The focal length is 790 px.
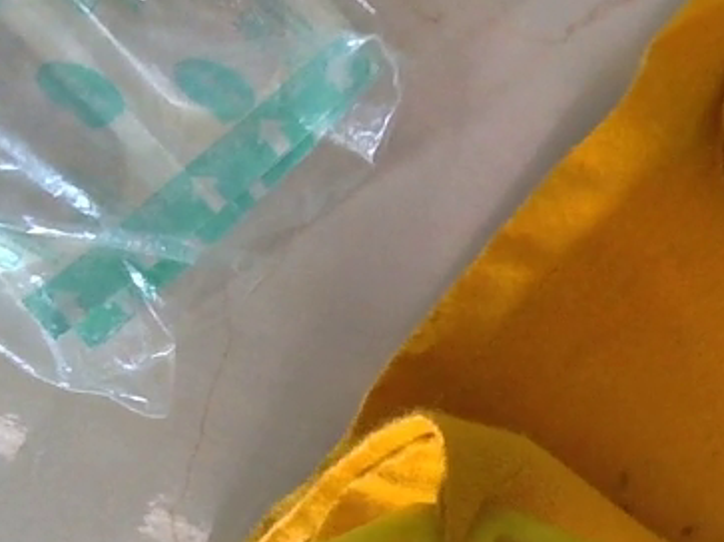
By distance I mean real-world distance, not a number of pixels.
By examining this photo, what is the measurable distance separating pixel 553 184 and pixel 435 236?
0.022 metres

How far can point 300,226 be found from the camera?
5.19 inches

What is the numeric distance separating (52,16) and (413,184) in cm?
5.9

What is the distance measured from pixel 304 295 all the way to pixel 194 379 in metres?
0.024

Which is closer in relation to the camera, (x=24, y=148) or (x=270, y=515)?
(x=24, y=148)

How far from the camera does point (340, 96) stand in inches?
4.80

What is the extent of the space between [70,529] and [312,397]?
49 mm

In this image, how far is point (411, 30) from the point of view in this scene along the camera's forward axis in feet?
0.407

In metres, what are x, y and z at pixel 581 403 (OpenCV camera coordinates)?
(0.042, 0.025, 0.147)

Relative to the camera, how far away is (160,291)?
5.16 inches

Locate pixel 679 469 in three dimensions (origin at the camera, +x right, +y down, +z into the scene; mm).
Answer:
(64, 40, 154)

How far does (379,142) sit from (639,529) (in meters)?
0.083

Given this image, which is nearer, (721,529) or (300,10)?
(300,10)

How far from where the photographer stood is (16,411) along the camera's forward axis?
0.137 m

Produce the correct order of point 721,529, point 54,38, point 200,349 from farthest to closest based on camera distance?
point 721,529
point 200,349
point 54,38

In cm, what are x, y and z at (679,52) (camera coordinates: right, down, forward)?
(5.3, -3.7, 12.5)

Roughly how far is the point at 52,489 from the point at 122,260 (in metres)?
0.045

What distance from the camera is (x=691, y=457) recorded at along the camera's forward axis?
153mm

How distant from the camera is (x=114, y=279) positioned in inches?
5.05

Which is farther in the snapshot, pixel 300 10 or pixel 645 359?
pixel 645 359

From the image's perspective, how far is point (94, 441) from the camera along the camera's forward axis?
0.140 m

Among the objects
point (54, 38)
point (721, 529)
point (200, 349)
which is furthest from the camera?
point (721, 529)

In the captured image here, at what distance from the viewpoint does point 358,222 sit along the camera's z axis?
0.436ft
